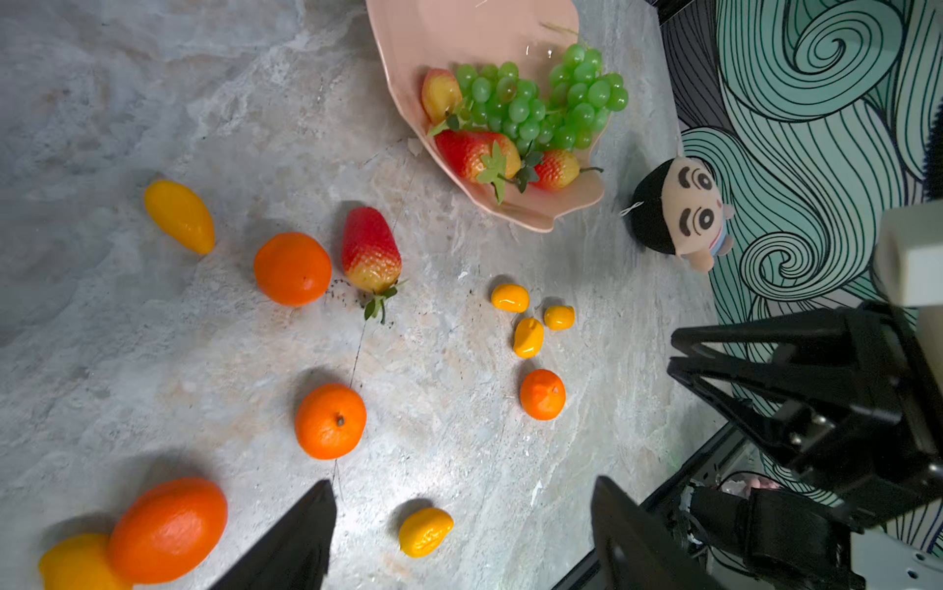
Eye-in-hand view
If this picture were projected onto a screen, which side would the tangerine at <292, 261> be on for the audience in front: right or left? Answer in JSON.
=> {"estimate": "left"}
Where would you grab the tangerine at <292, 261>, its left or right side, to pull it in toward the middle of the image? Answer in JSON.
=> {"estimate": "right"}
